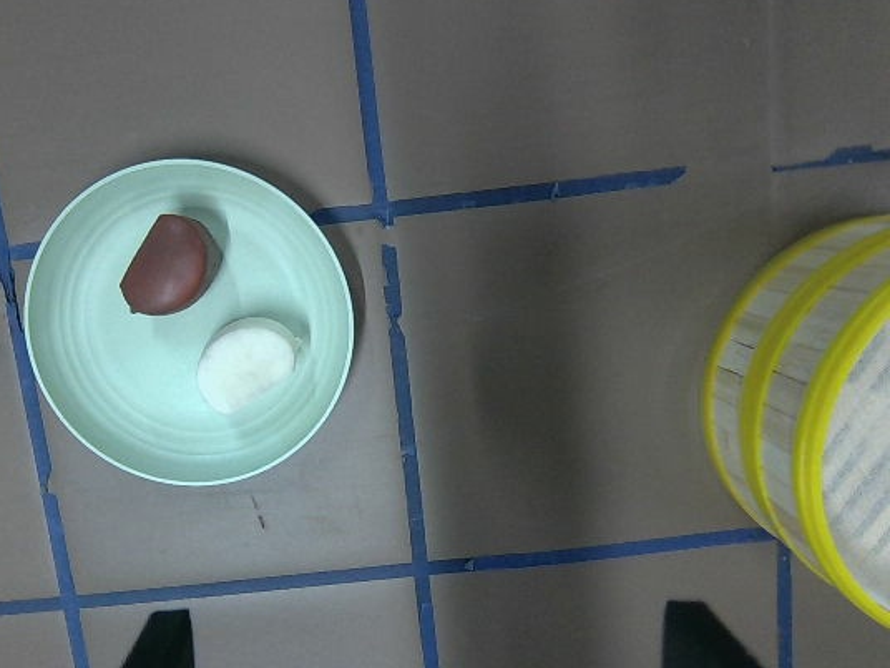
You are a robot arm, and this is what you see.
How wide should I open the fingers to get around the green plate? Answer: 20.0 cm
